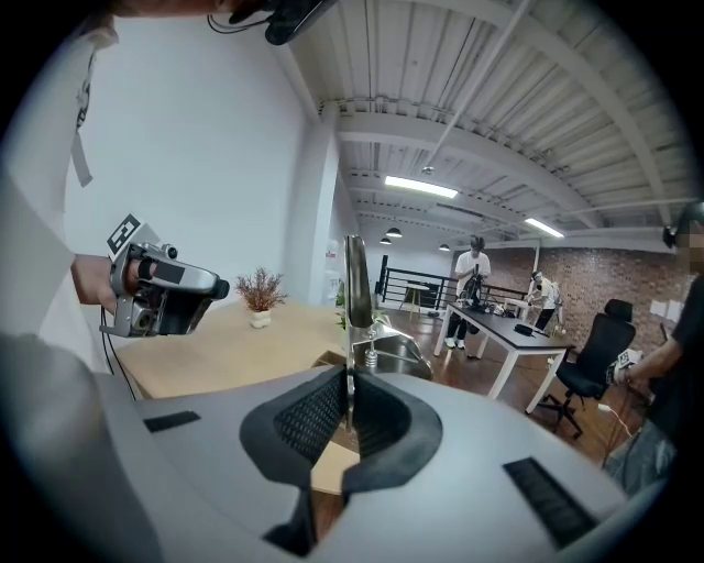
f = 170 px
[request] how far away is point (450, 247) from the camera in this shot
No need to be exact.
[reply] 483 centimeters.
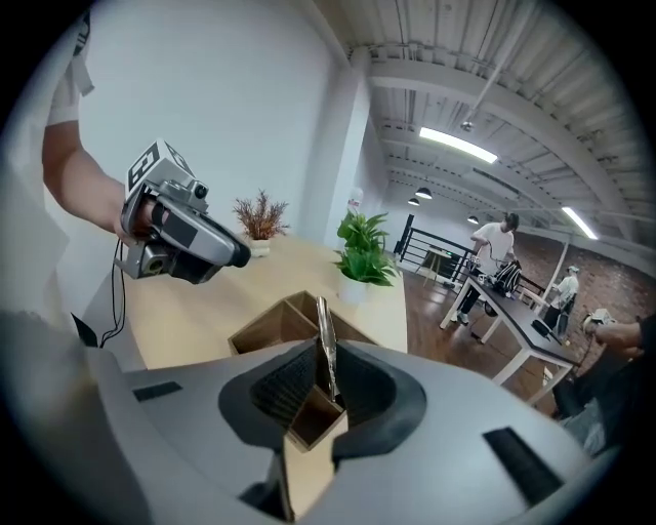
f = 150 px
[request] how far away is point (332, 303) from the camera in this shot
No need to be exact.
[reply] 48 centimeters.
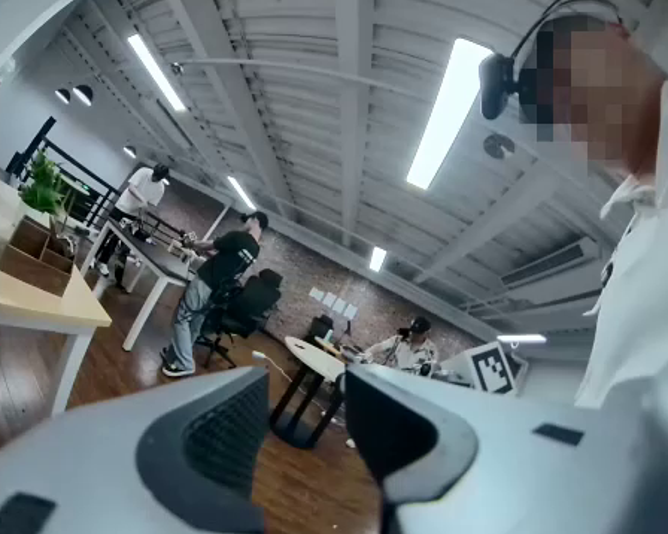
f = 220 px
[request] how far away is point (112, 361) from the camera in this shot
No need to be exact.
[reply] 106 centimeters.
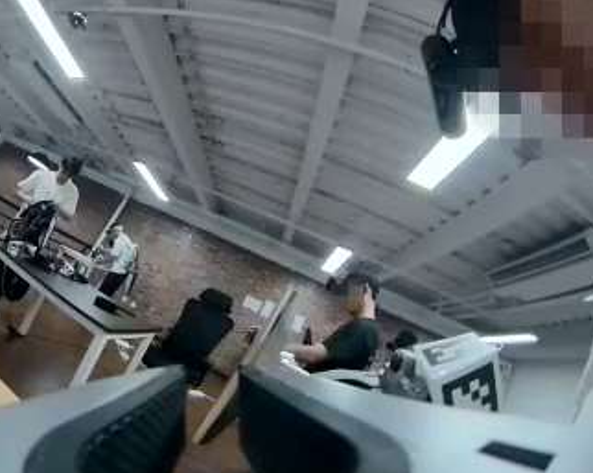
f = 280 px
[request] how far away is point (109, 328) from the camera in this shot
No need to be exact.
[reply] 114 centimeters.
